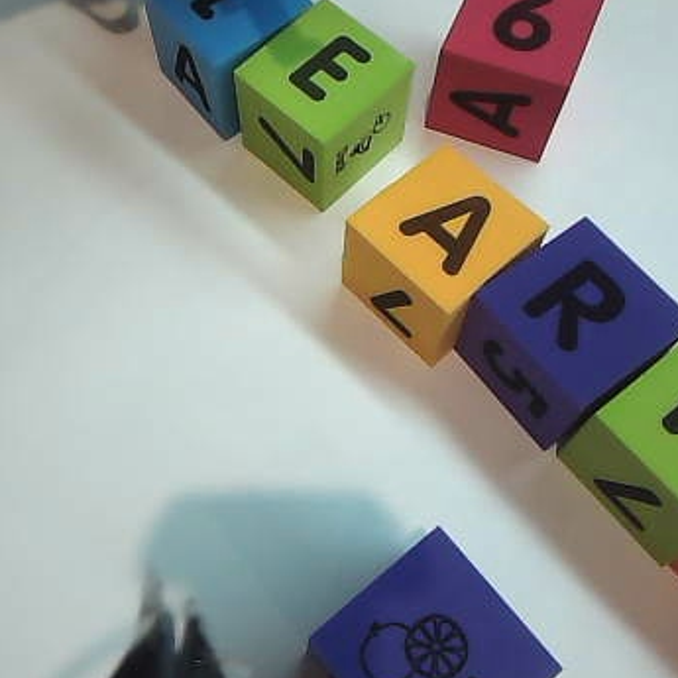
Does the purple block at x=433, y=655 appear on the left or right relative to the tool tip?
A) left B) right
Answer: B) right
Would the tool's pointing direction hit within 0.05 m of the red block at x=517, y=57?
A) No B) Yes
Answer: A) No
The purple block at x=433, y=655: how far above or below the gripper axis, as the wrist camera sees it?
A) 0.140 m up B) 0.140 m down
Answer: B) 0.140 m down
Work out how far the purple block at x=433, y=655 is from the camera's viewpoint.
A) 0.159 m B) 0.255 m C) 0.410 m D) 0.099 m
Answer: B) 0.255 m
